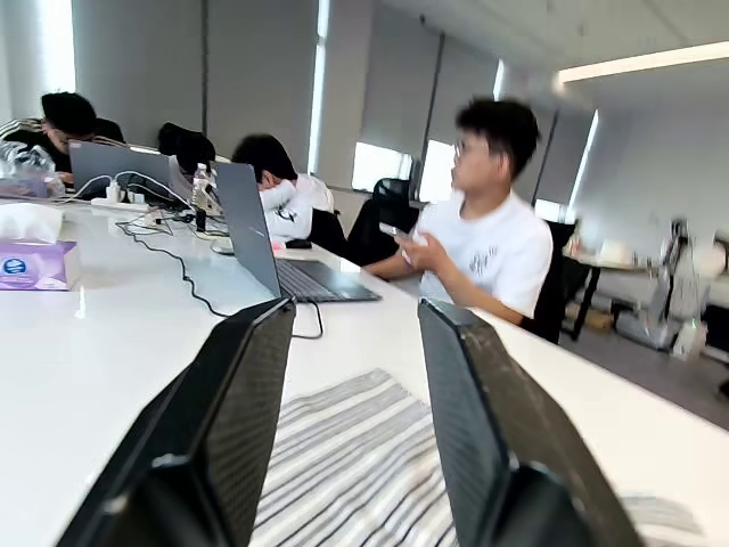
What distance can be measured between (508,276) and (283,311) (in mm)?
886

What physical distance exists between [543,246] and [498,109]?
35.9 centimetres

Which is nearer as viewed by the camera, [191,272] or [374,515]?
[374,515]

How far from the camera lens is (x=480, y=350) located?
0.066 meters

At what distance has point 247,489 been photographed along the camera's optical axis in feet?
0.219

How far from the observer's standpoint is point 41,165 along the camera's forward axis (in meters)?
1.346

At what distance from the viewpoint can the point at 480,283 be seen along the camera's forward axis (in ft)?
3.032

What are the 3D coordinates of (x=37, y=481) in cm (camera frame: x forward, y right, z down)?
(22.7, -22.1, 12.7)

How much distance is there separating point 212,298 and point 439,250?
0.527 m

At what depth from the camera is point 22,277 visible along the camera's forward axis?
1.674 feet

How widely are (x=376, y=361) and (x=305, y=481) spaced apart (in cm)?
21.4

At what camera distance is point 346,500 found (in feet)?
0.817

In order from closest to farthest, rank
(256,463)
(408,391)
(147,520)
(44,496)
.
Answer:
1. (147,520)
2. (256,463)
3. (44,496)
4. (408,391)

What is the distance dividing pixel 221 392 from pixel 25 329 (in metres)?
0.528

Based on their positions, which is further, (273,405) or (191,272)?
(191,272)

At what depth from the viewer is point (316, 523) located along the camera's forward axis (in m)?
0.229

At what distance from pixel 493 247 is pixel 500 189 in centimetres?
15.8

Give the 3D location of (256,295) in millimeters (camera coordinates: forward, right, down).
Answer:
(644, -205, 7)

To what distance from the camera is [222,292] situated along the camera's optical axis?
0.633 metres

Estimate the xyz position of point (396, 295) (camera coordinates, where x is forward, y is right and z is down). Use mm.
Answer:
(801, 71, 8)

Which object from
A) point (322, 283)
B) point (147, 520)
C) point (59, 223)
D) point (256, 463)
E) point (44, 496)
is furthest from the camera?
point (322, 283)

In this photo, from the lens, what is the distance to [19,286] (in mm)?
511
